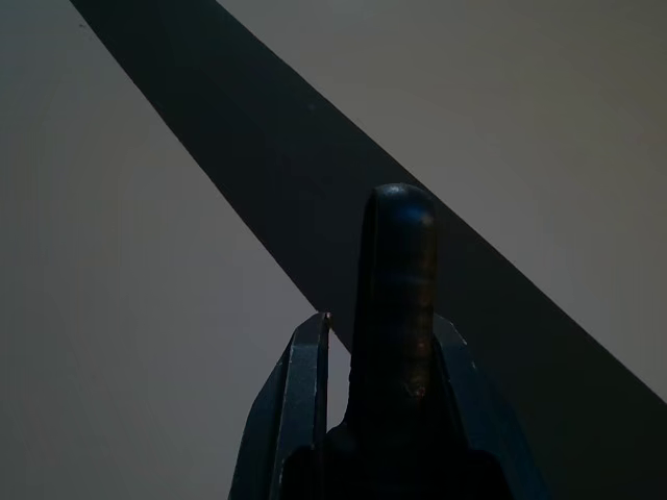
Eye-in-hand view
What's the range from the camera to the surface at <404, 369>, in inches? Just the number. 3.0
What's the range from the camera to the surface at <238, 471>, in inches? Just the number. 2.5
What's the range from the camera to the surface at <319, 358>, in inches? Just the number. 3.3
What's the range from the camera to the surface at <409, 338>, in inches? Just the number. 3.0
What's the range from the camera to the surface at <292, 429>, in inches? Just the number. 2.7
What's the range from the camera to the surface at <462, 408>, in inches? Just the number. 2.7
